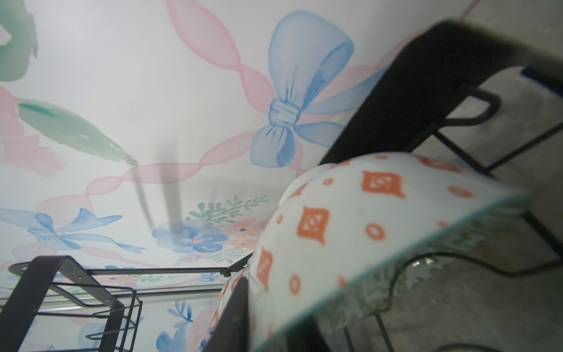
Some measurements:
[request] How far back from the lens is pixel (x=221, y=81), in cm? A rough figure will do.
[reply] 16 centimetres
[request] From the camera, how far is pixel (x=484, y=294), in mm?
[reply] 96 millimetres
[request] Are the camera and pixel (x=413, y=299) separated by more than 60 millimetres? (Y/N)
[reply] Y
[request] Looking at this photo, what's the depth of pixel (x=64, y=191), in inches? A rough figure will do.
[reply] 9 inches
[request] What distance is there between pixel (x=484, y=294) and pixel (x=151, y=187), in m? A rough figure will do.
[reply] 0.30 metres
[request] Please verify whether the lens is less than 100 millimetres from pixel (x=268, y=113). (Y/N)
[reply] N
